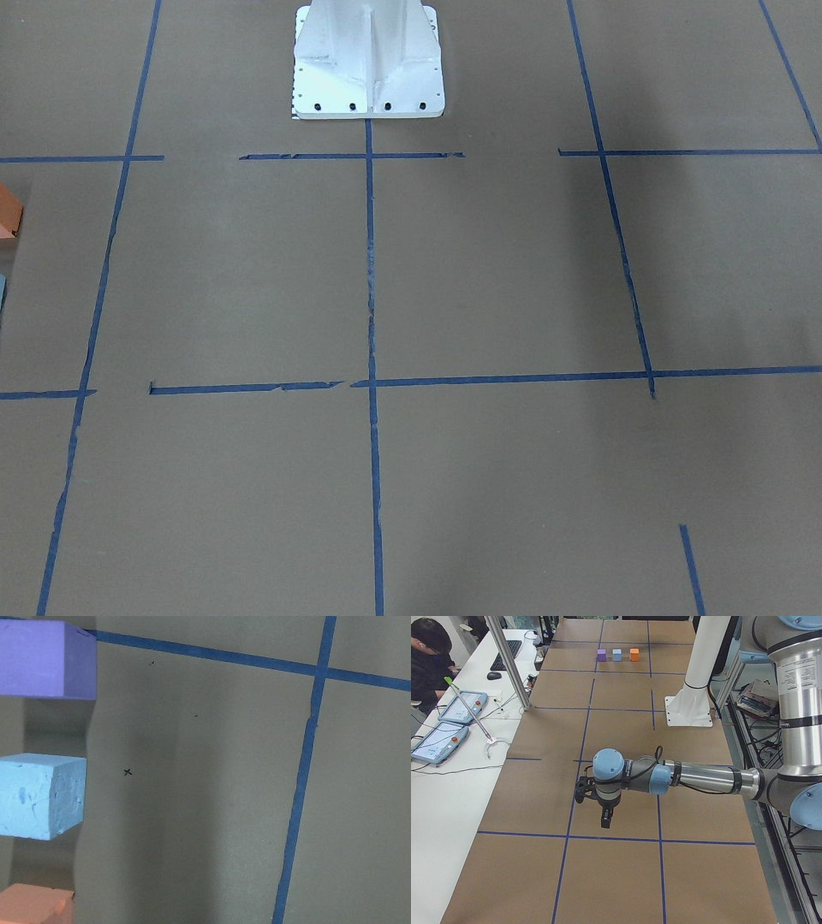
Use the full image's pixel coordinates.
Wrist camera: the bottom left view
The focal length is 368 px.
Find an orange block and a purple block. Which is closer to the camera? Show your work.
Orange block: pixel (32, 903), depth ≈ 33.0 cm
Purple block: pixel (40, 659), depth ≈ 29.0 cm
Compare the depths: 29.0 < 33.0
Answer: purple block
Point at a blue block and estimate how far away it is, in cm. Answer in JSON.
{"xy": [37, 795], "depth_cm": 29.6}
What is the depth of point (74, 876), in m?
0.36
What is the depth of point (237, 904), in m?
0.36
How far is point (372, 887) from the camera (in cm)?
35.4
